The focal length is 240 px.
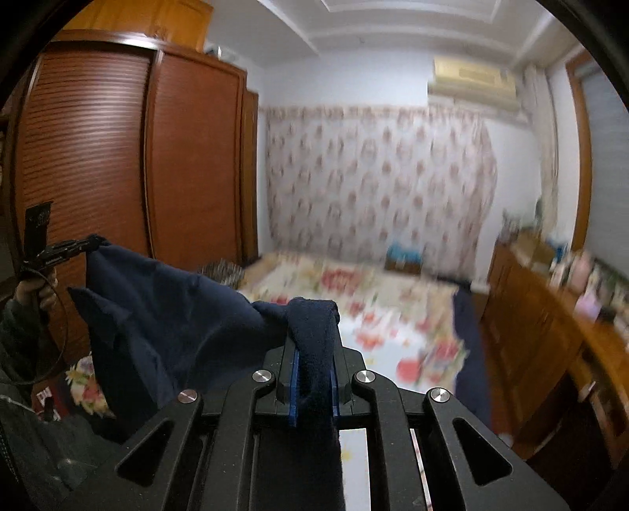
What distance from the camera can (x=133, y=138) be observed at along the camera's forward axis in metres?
0.71

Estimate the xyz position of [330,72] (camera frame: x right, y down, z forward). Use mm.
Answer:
(165, -1891, 1804)

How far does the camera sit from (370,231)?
7.214 feet

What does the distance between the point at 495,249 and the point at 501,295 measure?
0.47 metres

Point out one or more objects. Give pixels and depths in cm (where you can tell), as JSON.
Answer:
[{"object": "navy garment", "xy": [165, 315]}, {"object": "bed", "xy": [377, 311], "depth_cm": 100.9}]

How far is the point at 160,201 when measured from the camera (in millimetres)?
948

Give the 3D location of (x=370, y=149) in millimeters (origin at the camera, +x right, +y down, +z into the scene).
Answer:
(496, -1055, 1956)

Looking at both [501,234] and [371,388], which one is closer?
[371,388]

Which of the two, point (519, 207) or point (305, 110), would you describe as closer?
point (519, 207)

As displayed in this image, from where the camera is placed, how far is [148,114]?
28.33 inches

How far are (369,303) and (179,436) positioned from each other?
1205mm

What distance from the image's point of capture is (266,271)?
1.47 metres

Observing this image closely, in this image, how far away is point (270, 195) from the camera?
8.091 ft

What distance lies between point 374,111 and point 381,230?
3.613ft

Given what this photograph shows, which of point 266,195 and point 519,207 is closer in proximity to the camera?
point 519,207

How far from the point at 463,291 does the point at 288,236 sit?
5.770 ft

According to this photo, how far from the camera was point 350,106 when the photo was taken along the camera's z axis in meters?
1.87

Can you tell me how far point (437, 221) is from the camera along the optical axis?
1.92m
